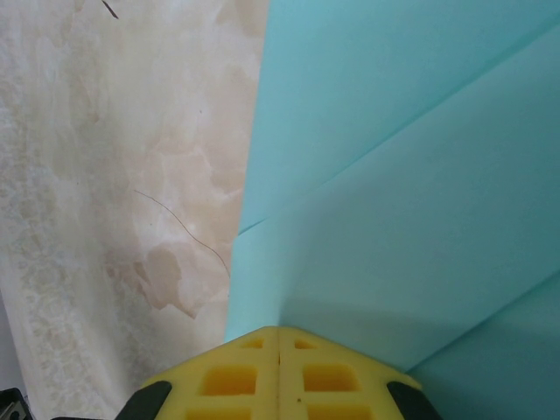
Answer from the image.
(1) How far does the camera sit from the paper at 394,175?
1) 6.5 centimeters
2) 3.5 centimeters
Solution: 1
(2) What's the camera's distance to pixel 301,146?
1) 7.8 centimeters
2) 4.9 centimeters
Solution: 1
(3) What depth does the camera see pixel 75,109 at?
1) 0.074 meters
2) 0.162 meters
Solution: 2
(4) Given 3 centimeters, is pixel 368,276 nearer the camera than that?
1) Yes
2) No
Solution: 2
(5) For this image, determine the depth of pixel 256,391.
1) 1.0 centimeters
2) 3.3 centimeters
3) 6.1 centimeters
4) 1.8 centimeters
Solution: 3
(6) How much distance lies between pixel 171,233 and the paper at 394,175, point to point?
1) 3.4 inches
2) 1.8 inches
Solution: 1
